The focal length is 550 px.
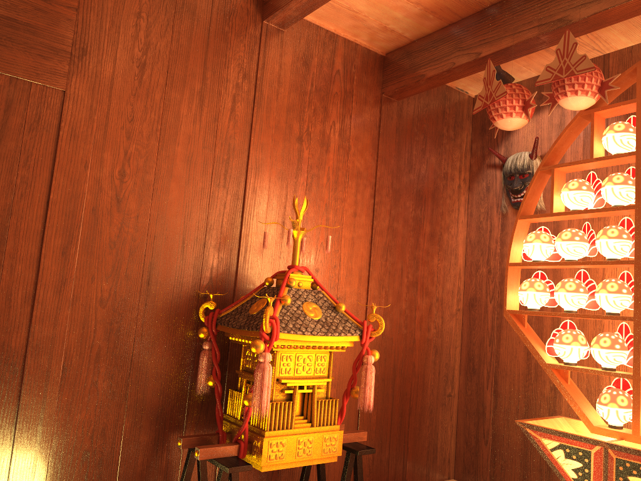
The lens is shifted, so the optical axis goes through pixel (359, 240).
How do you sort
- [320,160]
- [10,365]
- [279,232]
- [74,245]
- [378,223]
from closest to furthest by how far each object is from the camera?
[10,365], [74,245], [279,232], [320,160], [378,223]

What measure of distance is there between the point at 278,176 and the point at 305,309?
80 centimetres

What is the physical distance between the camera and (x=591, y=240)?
2.42 m

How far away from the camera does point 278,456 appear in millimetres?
2112

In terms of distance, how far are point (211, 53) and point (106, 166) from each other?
731mm

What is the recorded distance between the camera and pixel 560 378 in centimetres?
235

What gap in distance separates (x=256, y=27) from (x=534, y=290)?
6.00 ft

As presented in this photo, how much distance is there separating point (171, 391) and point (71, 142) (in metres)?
1.10

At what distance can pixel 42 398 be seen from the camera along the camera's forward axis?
2.05 metres

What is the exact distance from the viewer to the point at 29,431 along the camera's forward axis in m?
2.02

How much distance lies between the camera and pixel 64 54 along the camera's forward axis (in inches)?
85.1

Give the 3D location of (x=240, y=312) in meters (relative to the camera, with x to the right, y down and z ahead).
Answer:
(-0.51, 0.31, 2.35)

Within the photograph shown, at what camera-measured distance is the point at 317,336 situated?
2.20 m

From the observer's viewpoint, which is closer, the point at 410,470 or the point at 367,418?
the point at 367,418

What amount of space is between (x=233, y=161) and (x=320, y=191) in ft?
1.68

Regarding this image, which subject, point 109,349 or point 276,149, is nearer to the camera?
point 109,349

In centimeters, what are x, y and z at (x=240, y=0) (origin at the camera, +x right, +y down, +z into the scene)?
(-57, -116, 267)

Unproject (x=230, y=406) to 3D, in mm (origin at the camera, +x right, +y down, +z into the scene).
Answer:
(-549, 707, 2353)

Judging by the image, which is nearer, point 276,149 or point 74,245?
point 74,245

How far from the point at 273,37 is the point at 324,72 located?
0.33 m

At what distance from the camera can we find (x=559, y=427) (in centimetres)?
242

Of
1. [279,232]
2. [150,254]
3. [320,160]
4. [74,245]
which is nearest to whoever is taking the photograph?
[74,245]

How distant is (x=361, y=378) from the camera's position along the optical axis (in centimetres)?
232
